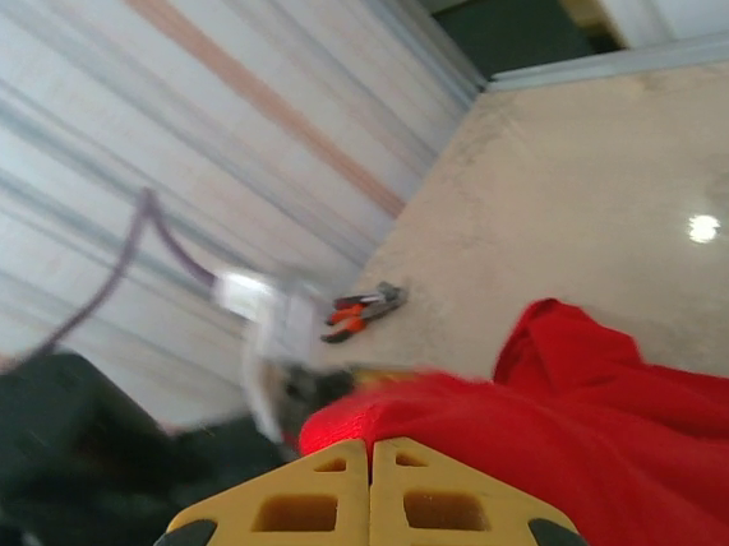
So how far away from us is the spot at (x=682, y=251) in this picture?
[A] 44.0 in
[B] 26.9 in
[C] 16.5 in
[C] 16.5 in
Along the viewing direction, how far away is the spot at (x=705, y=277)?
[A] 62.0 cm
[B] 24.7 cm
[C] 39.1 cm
[C] 39.1 cm
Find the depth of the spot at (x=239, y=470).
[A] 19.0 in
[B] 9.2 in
[B] 9.2 in
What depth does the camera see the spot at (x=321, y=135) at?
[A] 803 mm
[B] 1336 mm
[A] 803 mm
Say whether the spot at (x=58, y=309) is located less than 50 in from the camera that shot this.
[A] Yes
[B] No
[A] Yes
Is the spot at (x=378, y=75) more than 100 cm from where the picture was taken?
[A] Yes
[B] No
[B] No
